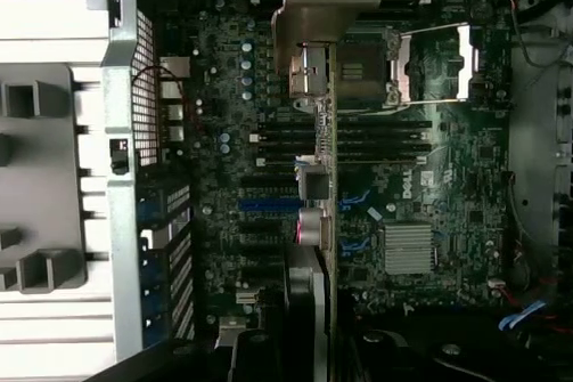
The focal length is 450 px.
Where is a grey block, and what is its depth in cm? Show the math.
Pixel: (48, 269)
Endpoints: (17, 274), (84, 265)
Size in pixels = sqrt((84 - 17)^2 + (274 - 265)^2) = 68 px
Actual size ≈ 5.7 cm
Depth = focal length * actual size / size in pixels = 450 * 5.7 / 68 = 37.7 cm
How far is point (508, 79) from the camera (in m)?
0.392
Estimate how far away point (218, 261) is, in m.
0.402
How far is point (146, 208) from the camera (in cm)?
28.5
